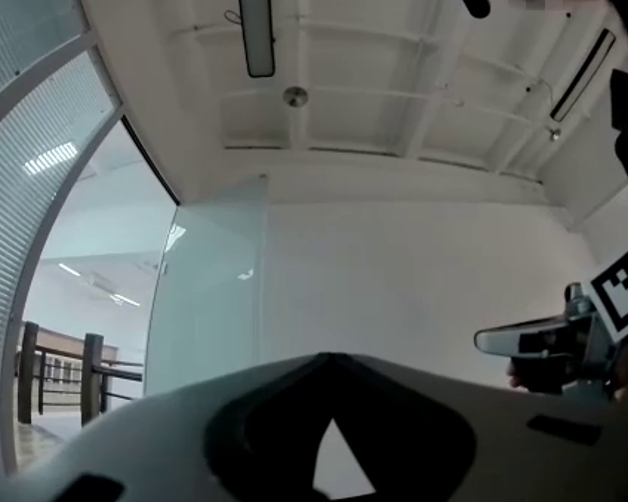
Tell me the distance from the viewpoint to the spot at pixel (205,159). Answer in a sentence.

In camera coordinates, the spot at pixel (205,159) has a depth of 7.2 feet.

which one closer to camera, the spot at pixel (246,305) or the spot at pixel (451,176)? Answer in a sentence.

When the spot at pixel (246,305) and the spot at pixel (451,176) are compared by distance to the camera, the closer is the spot at pixel (246,305).

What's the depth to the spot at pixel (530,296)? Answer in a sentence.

Relative to the camera, the spot at pixel (530,296) sits at a depth of 5.6 feet.

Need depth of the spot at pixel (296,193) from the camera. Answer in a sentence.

The camera sees the spot at pixel (296,193) at a depth of 7.8 feet.

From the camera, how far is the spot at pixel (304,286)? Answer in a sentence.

From the lens, the spot at pixel (304,286) is about 5.7 feet away.

